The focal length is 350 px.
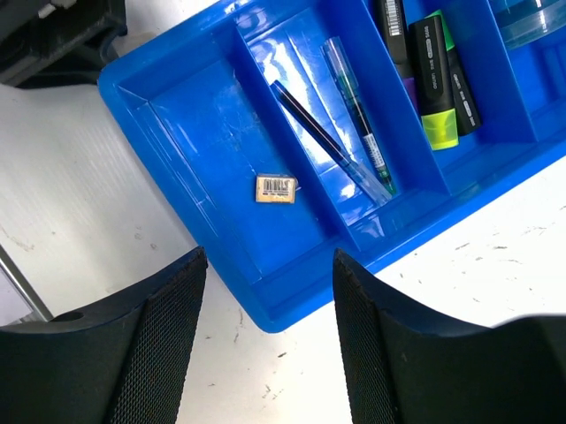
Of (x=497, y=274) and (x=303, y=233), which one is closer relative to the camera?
(x=303, y=233)

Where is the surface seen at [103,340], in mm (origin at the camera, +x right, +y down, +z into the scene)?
(-34, 23, 64)

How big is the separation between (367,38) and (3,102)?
28.3 centimetres

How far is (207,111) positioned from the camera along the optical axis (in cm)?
28.4

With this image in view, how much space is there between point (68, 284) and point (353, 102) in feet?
0.963

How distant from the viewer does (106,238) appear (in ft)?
0.971

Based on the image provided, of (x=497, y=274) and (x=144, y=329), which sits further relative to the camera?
(x=497, y=274)

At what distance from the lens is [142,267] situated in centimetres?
30.5

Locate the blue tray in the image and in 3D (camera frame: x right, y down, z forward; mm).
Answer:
(195,124), at (-73, -77, 285)

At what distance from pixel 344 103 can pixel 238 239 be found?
151 millimetres

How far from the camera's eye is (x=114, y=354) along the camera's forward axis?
0.225 ft

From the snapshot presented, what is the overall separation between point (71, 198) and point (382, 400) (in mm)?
294

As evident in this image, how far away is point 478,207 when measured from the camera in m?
0.248

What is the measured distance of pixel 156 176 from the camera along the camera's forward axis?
21.2 centimetres

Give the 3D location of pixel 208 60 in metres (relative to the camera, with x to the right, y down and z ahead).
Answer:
(-0.056, -0.118, 0.258)

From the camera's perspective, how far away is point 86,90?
270 millimetres

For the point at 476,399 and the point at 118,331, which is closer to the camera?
the point at 476,399

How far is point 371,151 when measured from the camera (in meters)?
0.306
